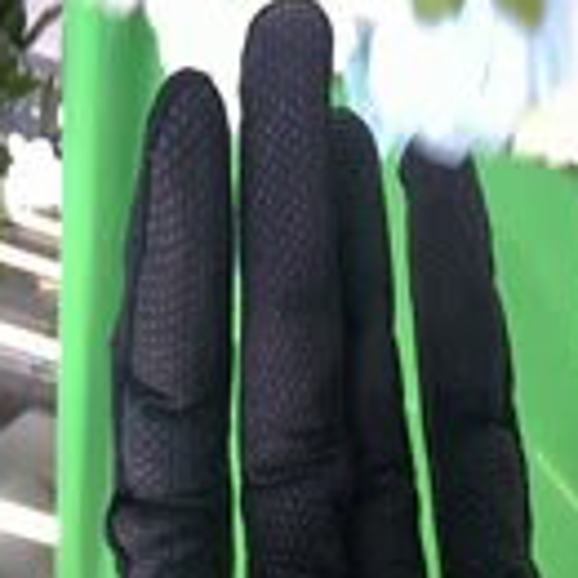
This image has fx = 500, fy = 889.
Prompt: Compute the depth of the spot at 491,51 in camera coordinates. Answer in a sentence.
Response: Relative to the camera, the spot at 491,51 sits at a depth of 10.2 centimetres.

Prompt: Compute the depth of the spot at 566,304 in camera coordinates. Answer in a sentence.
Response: Relative to the camera, the spot at 566,304 sits at a depth of 120.1 centimetres.

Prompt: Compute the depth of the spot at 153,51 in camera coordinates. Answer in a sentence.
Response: Relative to the camera, the spot at 153,51 sits at a depth of 127.4 centimetres.

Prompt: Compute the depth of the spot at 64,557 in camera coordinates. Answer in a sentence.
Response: Relative to the camera, the spot at 64,557 sits at a depth of 137.0 centimetres.

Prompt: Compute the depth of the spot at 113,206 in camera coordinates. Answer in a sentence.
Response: Relative to the camera, the spot at 113,206 sits at a depth of 129.7 centimetres.

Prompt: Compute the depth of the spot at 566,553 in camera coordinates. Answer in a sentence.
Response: Relative to the camera, the spot at 566,553 sits at a depth of 124.6 centimetres.

